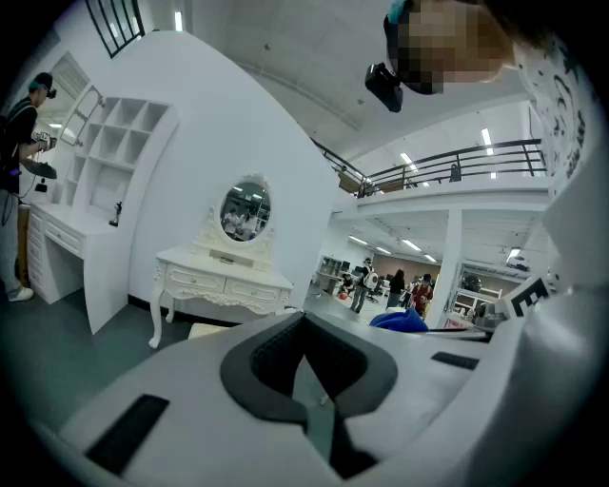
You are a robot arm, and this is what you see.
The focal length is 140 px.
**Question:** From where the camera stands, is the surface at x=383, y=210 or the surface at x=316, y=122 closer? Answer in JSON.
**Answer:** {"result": "surface at x=383, y=210"}

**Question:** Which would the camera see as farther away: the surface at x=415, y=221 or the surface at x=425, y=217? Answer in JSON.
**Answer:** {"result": "surface at x=415, y=221"}

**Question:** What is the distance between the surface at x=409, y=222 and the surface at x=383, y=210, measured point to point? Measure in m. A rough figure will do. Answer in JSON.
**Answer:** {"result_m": 1.0}

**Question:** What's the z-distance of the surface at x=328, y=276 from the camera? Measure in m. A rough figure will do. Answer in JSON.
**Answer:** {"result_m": 4.7}

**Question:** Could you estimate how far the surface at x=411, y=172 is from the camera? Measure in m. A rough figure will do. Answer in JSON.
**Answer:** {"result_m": 2.8}

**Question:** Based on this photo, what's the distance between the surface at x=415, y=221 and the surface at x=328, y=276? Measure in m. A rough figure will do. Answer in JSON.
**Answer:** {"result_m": 3.1}

